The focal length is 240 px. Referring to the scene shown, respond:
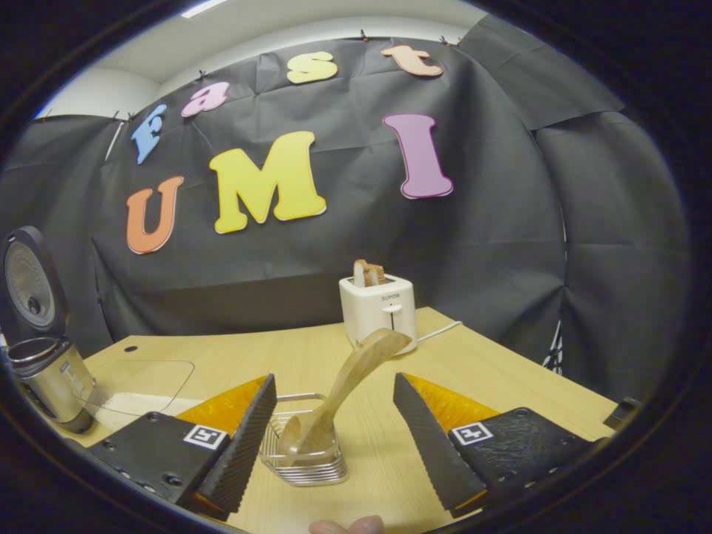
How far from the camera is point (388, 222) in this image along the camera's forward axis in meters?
0.652

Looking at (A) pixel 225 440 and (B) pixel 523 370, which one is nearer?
(A) pixel 225 440

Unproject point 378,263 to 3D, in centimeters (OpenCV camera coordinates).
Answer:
(6.4, -1.2, 67.6)

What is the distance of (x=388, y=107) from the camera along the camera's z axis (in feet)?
2.008

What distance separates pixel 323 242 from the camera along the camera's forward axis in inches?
25.90

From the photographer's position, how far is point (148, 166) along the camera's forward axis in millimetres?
666

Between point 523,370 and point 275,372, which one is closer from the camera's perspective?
point 523,370

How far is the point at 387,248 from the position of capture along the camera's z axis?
26.30 inches

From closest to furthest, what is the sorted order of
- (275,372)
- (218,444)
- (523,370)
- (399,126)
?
(218,444) < (523,370) < (275,372) < (399,126)

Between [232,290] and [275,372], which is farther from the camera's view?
[232,290]

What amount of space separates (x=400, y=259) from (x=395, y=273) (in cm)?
4.6

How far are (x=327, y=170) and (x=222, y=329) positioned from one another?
65.6cm

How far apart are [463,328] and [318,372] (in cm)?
38.0

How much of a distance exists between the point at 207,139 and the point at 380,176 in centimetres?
65.2

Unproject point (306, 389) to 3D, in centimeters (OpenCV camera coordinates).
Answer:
(-8.1, 23.7, 36.6)

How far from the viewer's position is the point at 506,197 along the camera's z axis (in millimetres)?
623

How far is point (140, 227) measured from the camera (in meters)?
0.660

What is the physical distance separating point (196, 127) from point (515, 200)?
3.853ft

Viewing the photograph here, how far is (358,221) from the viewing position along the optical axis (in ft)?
2.129

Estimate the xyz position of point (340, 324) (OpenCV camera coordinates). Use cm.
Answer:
(-4.3, 19.2, 70.5)

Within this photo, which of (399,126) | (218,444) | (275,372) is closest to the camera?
(218,444)

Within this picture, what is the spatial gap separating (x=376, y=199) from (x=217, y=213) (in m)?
0.484

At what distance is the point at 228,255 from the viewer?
0.665 m
